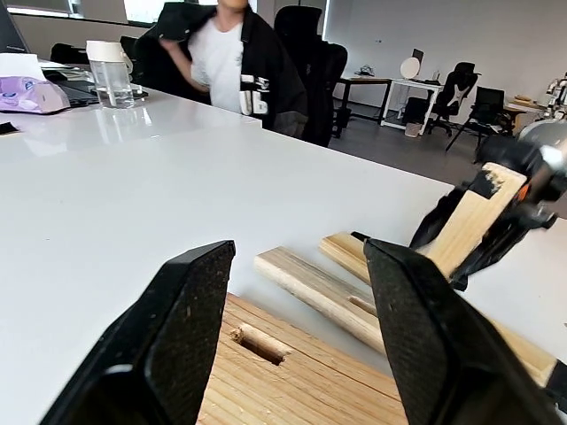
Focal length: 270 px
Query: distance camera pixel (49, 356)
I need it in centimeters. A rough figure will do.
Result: 17 cm.
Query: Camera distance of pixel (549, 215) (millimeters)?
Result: 211 mm.
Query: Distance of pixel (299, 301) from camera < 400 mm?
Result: Yes.
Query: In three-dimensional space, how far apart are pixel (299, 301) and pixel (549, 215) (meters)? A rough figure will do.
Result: 0.21 m.
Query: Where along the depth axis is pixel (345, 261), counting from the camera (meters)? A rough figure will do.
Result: 0.28 m.
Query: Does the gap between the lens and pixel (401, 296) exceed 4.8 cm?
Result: Yes.
